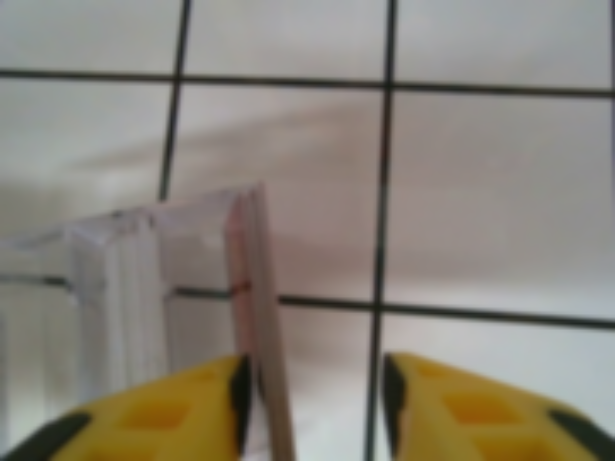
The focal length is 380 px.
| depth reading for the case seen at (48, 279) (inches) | 6.8 |
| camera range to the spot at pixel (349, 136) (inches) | 6.8 |
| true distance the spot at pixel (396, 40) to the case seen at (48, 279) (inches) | 7.7 |
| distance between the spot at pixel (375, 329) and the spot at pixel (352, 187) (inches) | 2.5 |
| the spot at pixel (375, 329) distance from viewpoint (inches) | 6.3 |
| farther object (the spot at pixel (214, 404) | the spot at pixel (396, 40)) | spot at pixel (396, 40) |
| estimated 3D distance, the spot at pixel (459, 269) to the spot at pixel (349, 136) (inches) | 3.0 |
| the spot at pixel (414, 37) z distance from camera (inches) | 6.9 |
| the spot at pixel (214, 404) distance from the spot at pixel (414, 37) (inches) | 6.9 |
